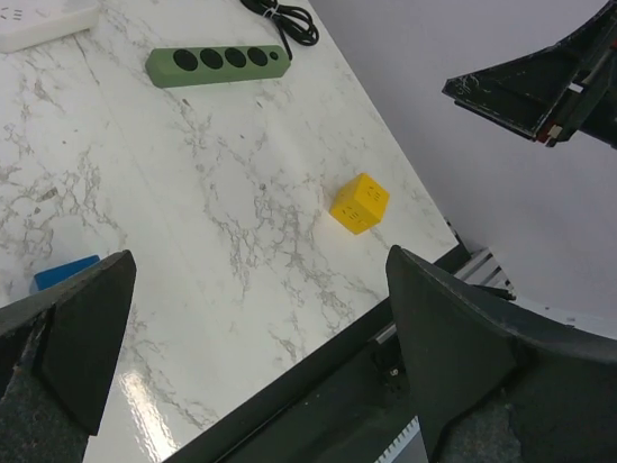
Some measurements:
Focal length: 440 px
Would the green power strip at column 183, row 66 appear on the right or left if this photo were shown unmirrored?

left

If you were moving the green power strip at column 183, row 66 instead, would you move it left or right, as the camera sees it, to put it dead centre?

right

